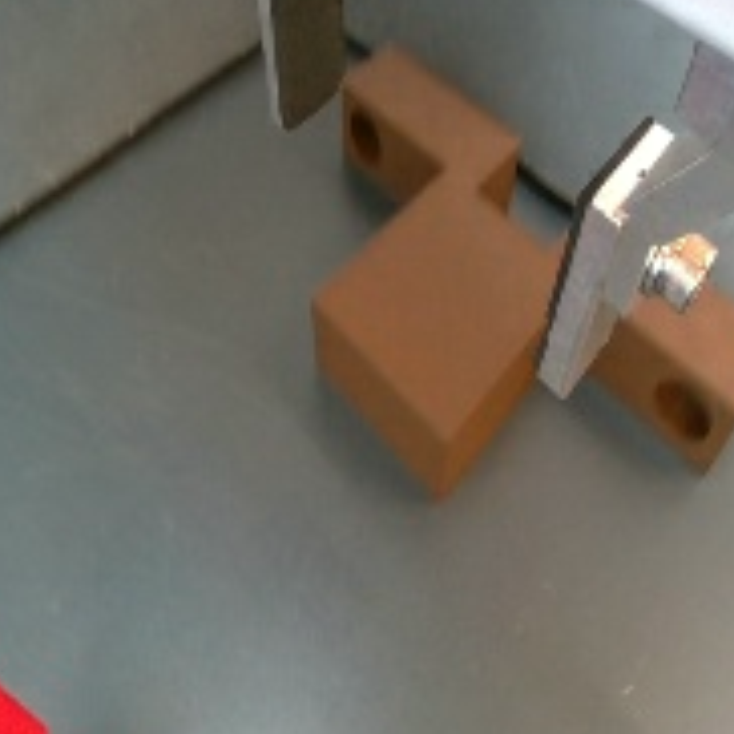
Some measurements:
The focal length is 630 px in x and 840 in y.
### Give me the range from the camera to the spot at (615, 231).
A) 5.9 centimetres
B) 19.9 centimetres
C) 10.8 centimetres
C

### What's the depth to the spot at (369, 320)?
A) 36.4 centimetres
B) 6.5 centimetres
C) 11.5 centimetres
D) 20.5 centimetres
D

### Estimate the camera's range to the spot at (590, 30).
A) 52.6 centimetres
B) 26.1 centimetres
B

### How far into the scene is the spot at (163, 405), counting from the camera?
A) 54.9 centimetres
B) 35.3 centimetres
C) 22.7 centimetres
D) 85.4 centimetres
C

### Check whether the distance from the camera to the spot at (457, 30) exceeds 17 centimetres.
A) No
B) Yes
B

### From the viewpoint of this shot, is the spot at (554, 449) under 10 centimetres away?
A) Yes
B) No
B

